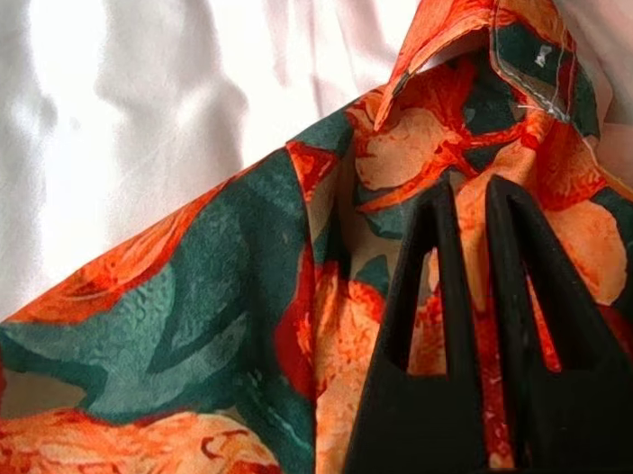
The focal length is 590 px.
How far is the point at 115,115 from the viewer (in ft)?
0.708

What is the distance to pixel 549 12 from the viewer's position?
166 millimetres

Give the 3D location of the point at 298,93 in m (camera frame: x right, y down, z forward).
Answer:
(-0.006, -0.054, 0.223)

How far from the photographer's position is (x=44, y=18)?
0.226 metres

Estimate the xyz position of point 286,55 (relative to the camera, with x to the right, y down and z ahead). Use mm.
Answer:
(-11, -71, 230)

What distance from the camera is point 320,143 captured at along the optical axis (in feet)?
0.615

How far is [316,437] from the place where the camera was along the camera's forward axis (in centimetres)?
16.3

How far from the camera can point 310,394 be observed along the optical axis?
16.8 centimetres

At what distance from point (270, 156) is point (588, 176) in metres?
0.116

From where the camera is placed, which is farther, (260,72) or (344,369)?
(260,72)

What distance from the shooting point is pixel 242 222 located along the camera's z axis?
0.587 feet

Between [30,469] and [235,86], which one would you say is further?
[235,86]

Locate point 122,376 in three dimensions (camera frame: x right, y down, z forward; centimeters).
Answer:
(-5.1, 3.8, 16.8)

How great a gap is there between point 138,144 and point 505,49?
0.424 ft

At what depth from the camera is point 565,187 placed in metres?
0.202

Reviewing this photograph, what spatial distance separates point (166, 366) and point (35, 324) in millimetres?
37

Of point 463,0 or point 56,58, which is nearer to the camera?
point 463,0

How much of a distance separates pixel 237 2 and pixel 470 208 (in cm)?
13.1

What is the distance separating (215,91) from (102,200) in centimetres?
5.7

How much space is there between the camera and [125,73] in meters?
0.222
